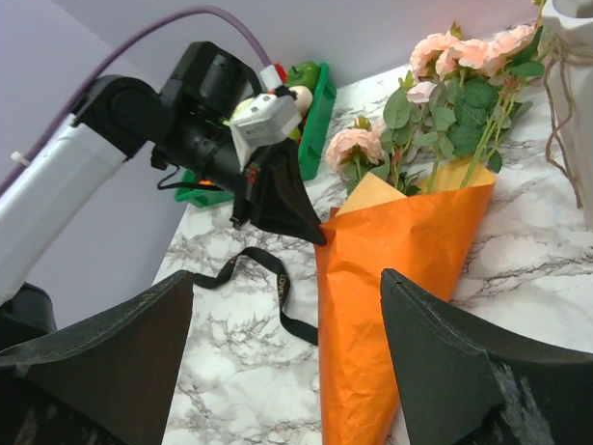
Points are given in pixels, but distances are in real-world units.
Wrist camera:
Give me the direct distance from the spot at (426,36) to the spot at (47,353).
70 cm
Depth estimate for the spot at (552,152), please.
42 cm
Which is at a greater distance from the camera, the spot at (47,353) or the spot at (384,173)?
the spot at (384,173)
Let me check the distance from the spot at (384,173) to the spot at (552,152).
20 cm
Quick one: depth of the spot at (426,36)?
62 cm
